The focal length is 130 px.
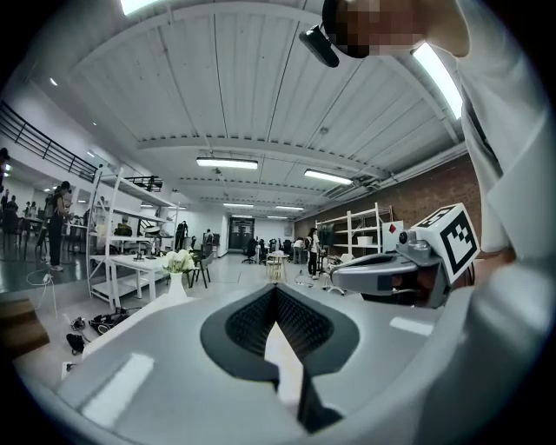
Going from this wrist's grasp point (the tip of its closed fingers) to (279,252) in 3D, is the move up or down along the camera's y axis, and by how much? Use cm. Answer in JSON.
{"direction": "down", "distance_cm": 96.1}

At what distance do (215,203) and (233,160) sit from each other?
317.0cm

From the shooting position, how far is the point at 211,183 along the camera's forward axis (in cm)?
375.6

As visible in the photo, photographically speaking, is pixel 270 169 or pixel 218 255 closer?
pixel 270 169

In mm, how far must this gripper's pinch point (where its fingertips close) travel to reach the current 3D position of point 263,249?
5046

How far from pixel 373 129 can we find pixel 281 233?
4429mm

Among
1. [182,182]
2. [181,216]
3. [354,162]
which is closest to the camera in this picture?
[354,162]

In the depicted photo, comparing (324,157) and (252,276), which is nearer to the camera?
(324,157)

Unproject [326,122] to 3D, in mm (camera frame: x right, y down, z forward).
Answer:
(850, -1513, 1690)

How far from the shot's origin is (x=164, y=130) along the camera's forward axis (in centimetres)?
166.0

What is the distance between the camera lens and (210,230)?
4925mm

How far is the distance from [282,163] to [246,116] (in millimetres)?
1436

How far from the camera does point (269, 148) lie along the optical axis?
221.3cm

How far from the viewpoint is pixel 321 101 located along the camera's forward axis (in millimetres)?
1324

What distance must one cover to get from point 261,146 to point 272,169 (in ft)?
3.315

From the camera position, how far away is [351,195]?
384.2cm

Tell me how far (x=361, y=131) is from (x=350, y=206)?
2900 millimetres

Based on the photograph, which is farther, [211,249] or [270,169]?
[211,249]

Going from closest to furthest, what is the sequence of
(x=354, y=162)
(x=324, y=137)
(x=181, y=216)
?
(x=324, y=137), (x=354, y=162), (x=181, y=216)

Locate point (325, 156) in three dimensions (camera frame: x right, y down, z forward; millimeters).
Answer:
(1088, -1275, 2411)

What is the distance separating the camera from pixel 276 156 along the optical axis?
8.675ft

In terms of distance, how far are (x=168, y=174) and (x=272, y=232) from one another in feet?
13.477

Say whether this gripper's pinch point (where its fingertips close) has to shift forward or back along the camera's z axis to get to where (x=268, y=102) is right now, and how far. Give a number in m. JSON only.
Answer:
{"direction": "forward", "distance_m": 1.299}

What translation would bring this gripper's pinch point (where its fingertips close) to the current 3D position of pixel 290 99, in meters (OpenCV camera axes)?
(0.235, -1.634, 1.244)

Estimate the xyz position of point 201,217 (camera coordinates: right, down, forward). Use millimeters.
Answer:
(-2834, -50, 4892)

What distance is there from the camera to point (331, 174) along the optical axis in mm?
2626

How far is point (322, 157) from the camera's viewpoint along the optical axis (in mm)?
2399
